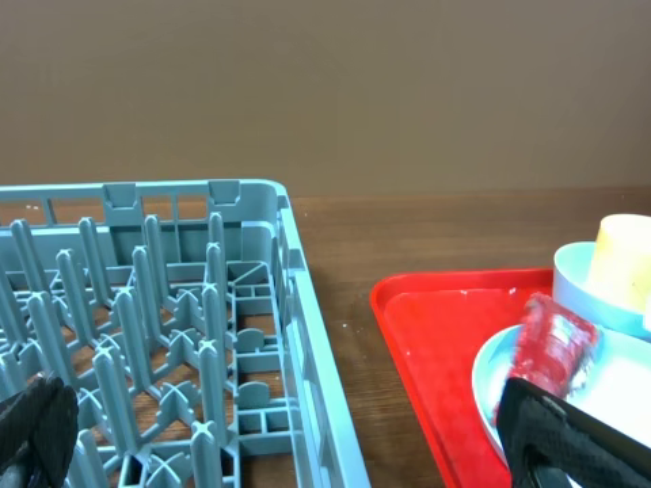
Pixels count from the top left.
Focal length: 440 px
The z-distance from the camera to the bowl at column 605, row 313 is 34.3 cm.
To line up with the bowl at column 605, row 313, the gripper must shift right.
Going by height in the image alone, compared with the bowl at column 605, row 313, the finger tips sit lower.
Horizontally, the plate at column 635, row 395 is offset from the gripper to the right.
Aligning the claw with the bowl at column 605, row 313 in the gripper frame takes 24.9 cm to the right and 12.7 cm down.
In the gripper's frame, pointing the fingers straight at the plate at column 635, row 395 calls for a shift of 25.0 cm to the right and 16.2 cm down.
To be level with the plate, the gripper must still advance 16.4 cm.
